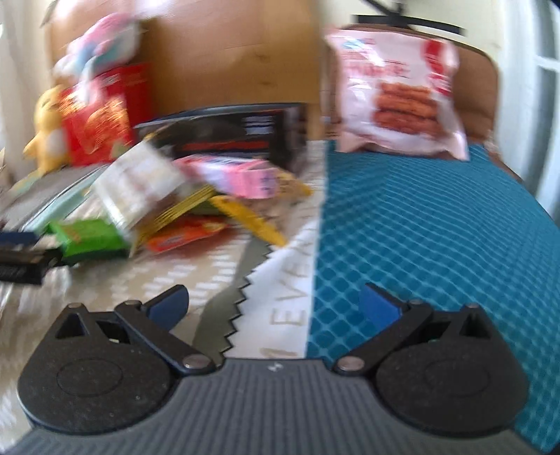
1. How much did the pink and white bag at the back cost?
Can't tell from the photo
2. Which object has the greater depth, the spot at pixel column 415, row 317 or the spot at pixel column 380, row 285?
spot at pixel column 380, row 285
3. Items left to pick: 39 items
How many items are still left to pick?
39 items
4. For this image, is the camera closer to the teal quilt at column 438, row 228 or not, when compared with the spot at pixel column 490, row 190? Answer yes or no.
Yes
5. Nearer to camera: the large pink snack bag at column 396, row 95, or the spot at pixel column 103, row 247?
spot at pixel column 103, row 247
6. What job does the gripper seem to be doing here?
Sorting or picking up packaged items
7. What distance separates the orange sachet at column 182, row 236 from the camera in m? Digits only.
0.192
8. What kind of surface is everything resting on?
The things are resting on fabric, part of it teal and textured and part of it pale.
